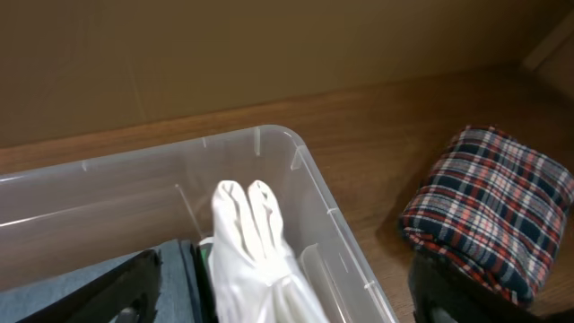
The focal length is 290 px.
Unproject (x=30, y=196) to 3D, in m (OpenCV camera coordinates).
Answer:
(-0.173, 0.023, 0.194)

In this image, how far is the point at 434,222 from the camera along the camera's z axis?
299 millimetres

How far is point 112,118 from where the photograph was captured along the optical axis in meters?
0.384

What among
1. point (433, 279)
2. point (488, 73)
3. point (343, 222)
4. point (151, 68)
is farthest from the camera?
point (488, 73)

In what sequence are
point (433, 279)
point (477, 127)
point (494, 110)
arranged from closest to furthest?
point (433, 279) → point (477, 127) → point (494, 110)

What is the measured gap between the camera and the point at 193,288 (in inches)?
9.00

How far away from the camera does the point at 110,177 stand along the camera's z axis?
20.6 cm

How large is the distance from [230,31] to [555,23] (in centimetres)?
66.7

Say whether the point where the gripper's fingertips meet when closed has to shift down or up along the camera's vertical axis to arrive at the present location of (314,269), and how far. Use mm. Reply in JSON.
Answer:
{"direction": "down", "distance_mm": 47}

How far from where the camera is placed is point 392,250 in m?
0.329

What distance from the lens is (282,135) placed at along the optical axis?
0.233 m

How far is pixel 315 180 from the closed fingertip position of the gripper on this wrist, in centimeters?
11.8

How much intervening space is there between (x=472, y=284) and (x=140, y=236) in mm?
279

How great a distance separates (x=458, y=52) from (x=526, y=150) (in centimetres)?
25.6

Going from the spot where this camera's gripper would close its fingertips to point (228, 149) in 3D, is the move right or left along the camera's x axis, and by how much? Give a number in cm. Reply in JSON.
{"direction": "left", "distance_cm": 4.6}

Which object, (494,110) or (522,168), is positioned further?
(494,110)

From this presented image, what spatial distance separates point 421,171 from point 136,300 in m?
0.399

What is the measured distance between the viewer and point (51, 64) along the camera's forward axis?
0.306 m

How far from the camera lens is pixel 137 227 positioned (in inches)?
10.33

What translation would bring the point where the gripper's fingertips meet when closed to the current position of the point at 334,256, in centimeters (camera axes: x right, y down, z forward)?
(3.2, 2.9, 9.9)

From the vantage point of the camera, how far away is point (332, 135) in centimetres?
43.3

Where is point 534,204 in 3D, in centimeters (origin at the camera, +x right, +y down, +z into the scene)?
(28.1, 4.8, 32.7)

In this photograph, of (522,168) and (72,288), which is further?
(522,168)

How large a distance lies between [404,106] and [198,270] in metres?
0.417

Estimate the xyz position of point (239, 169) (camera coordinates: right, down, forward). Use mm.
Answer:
(-41, 6, 250)

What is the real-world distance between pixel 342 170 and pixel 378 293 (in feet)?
0.782
